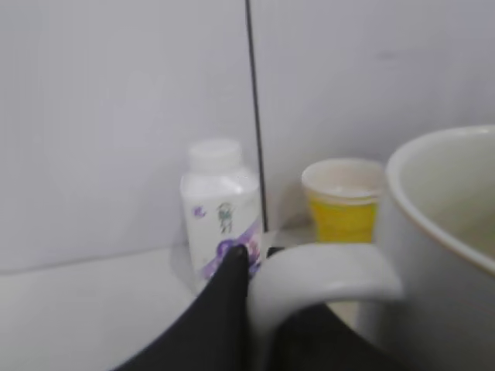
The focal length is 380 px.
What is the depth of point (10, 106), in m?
0.308
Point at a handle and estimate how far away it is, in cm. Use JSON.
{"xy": [272, 297], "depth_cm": 8.0}
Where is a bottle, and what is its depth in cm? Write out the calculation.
Location: (219, 188)
Edge pixels: (185, 219), (260, 207)
Size in pixels = √((260 − 185)² + (219 − 207)²) = 76 px
Real size ≈ 5.5 cm
Depth = focal length × real size ÷ size in pixels = 380 × 5.5 ÷ 76 = 27.5 cm
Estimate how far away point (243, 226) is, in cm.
27.7
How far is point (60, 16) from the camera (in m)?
0.294
